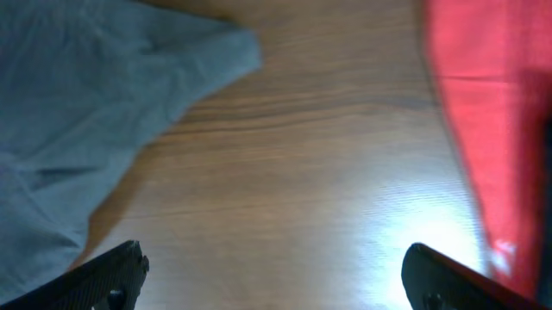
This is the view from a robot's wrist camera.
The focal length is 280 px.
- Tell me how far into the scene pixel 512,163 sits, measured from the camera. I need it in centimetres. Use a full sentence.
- Pixel 512,163 has a depth from the camera of 22.6 centimetres.
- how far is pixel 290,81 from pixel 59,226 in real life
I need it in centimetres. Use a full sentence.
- Pixel 290,81 lies at a distance from pixel 59,226 of about 27.0 centimetres.
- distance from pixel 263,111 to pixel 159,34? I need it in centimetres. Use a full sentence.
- The real-world distance between pixel 263,111 and pixel 159,34 is approximately 11.2 centimetres.
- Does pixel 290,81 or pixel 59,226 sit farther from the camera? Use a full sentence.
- Of pixel 290,81 and pixel 59,226, the one sitting further away is pixel 59,226.
